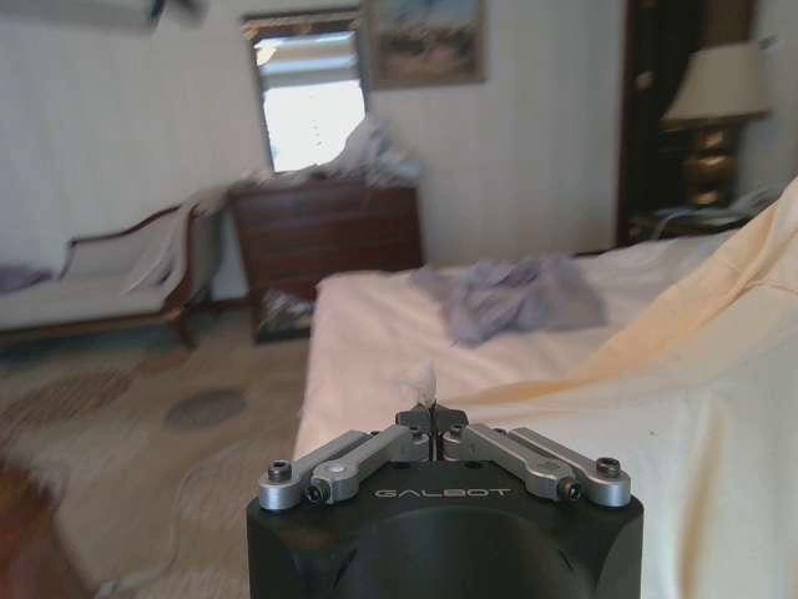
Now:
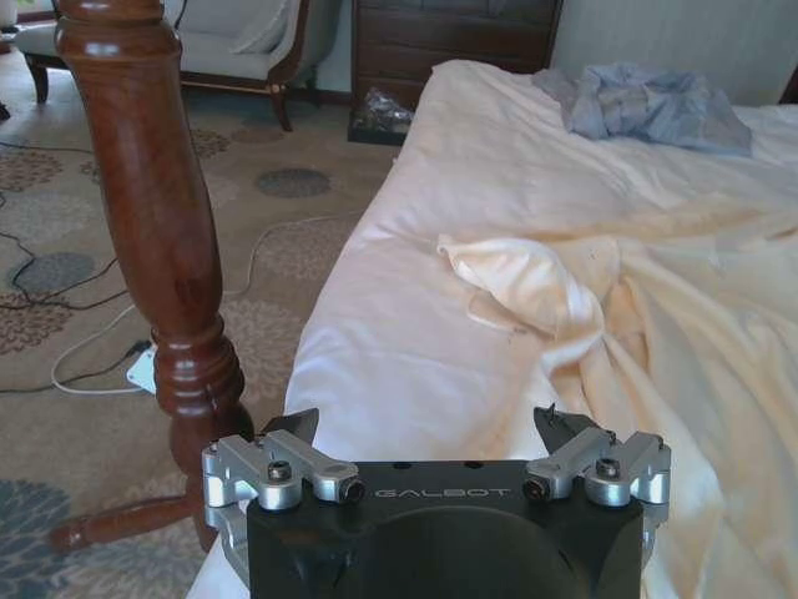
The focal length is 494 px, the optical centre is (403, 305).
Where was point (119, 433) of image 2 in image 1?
out of view
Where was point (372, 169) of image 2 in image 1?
[283, 371]
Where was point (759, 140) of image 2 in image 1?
[611, 300]
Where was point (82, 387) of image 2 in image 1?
out of view
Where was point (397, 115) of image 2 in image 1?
[297, 309]
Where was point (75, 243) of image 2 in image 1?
out of view
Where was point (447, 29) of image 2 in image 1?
[324, 228]
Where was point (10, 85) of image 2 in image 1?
out of view
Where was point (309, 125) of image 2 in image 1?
[213, 338]
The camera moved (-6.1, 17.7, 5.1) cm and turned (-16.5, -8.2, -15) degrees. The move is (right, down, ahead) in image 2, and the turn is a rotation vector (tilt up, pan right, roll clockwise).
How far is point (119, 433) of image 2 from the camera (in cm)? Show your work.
Match in image 1: out of view, so can't triangulate
Depth ≈ 106.8 cm
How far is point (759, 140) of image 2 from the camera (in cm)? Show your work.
Match in image 1: (611, 300)
Lens distortion: small
With the camera's turn undone = (611, 300) rotated by (16.5, 8.2, 15) degrees = (721, 220)
Parallax in y = 220 - 140 = 80 px
Pixels from centre = 220 - 305 = -85 px
Depth = (focal length × move down - pixels from centre × move ahead) / parallax = (494 × 17.7 - (-85) × 5.1) / 80 = (8743.8 - (-433.5)) / 80 = 9177.3 / 80 = 114.7 cm
